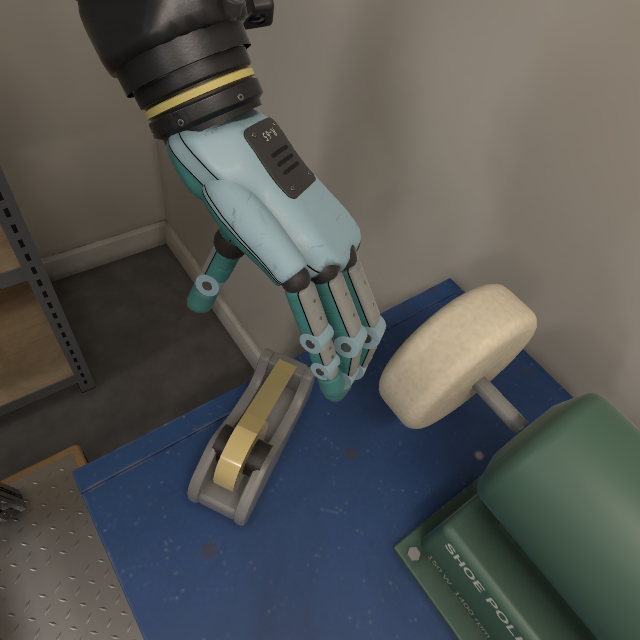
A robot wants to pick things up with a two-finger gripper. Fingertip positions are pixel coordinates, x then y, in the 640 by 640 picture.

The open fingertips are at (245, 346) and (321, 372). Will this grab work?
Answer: No

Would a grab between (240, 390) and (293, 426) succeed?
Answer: Yes

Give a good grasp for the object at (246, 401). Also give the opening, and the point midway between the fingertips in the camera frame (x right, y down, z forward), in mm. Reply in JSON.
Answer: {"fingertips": [[219, 408], [293, 443]], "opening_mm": 76, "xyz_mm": [-59, 98, 448]}

